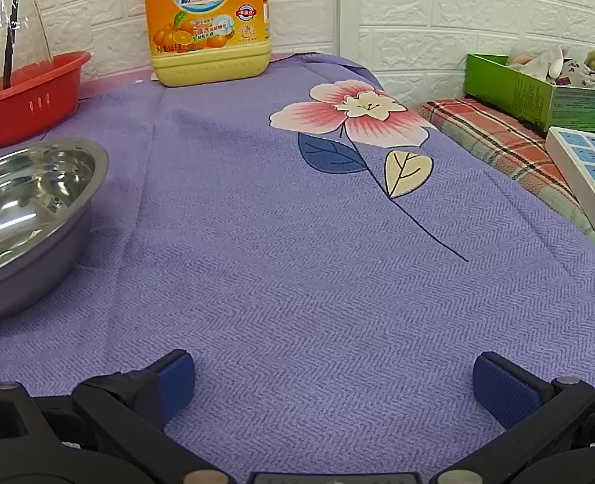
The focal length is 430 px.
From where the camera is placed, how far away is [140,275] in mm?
201

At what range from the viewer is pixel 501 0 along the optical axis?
0.592 metres

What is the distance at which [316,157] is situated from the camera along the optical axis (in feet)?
0.919

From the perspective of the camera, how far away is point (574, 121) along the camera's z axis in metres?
0.505

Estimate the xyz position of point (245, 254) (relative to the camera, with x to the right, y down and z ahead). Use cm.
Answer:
(-2.5, 0.6, 20.8)

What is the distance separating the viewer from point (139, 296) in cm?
18.9

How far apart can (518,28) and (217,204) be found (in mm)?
677

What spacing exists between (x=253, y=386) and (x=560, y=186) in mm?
415

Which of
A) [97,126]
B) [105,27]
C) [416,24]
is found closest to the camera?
[97,126]

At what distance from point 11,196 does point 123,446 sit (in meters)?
0.224

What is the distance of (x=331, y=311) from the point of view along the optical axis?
17.5cm

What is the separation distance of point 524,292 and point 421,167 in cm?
10.7

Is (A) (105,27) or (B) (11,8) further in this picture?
(A) (105,27)

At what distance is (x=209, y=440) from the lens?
0.131 m

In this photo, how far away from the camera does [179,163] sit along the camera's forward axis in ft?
0.972

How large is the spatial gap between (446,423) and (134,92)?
47.8cm

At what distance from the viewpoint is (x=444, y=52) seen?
24.87 inches

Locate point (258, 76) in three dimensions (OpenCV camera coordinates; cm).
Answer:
(-4.9, -19.5, 48.6)

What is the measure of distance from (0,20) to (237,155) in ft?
1.114

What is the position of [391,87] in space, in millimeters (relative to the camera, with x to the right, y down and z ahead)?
(147, -248, 652)

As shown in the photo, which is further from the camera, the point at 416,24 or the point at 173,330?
the point at 416,24

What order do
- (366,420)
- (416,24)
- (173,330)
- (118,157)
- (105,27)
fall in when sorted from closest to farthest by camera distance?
(366,420), (173,330), (118,157), (105,27), (416,24)
